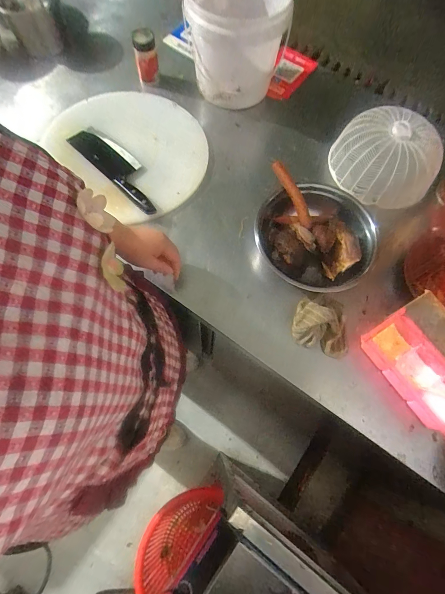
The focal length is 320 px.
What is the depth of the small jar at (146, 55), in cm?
84.1
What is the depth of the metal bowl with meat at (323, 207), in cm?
65.9
